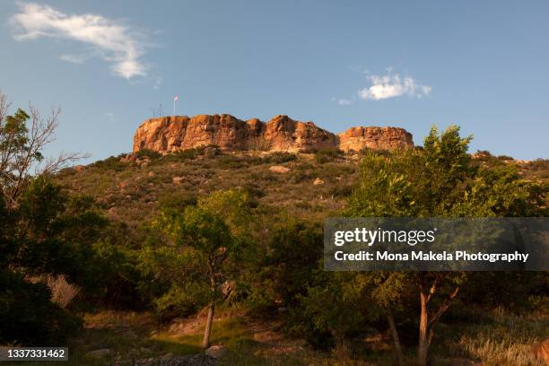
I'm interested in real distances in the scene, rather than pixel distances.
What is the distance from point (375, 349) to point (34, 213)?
50.6 ft

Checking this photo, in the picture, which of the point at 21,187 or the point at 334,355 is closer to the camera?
the point at 334,355

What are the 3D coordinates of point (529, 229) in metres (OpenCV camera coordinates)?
(8.96, 1.62, 13.64)

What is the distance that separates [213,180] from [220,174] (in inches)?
217

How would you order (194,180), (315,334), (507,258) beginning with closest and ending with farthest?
(507,258), (315,334), (194,180)

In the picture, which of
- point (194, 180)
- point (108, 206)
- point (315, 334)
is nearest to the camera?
point (315, 334)

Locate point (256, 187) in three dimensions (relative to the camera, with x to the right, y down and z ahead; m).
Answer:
(-2.37, 0.64, 50.12)

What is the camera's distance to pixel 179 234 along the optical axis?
16.8 metres

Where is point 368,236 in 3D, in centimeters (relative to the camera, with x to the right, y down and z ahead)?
(302, 172, 1252)

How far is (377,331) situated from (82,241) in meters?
15.3

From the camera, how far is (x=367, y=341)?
1741 cm

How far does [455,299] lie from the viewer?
51.0 ft

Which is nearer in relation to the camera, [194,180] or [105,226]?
[105,226]

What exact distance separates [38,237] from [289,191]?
110 ft

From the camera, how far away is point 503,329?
16953mm

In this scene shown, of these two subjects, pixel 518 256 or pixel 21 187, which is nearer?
pixel 518 256

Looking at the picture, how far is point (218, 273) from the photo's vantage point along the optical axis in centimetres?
1833

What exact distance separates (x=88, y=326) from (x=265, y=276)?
10.2 meters

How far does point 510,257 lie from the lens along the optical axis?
13688 millimetres

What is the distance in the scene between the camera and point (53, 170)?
2041 centimetres

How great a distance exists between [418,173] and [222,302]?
10658 millimetres

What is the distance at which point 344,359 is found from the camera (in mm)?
14703

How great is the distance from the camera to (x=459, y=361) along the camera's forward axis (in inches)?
572
